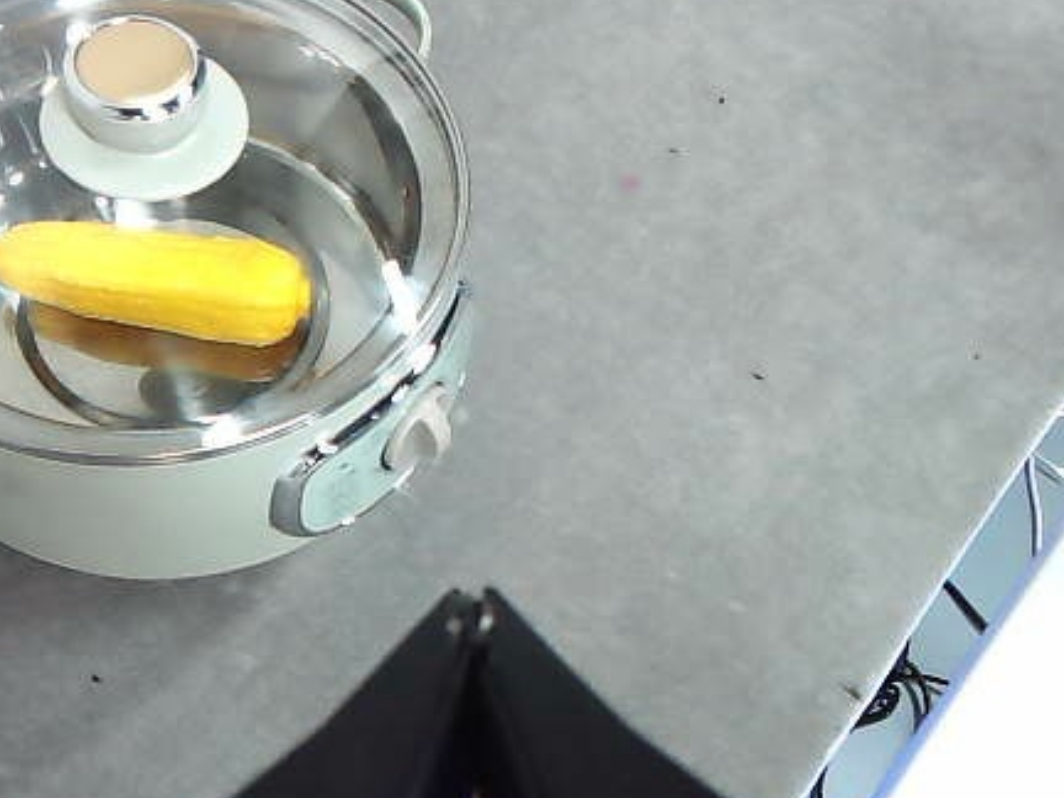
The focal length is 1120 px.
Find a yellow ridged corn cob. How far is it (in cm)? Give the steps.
Pixel: (198, 286)
Edge pixels: (141, 326), (151, 231)
Size in the image = √((151 − 141)² + (326 − 231)²) = 96 px
Physical size ≈ 4.0 cm
Distance = focal length × physical size ÷ size in the image = 1120 × 4.0 ÷ 96 = 46.7 cm
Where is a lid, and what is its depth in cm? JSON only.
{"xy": [171, 84], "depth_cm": 36.8}
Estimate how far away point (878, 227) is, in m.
0.63
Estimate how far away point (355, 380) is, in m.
0.39
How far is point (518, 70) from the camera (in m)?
0.65
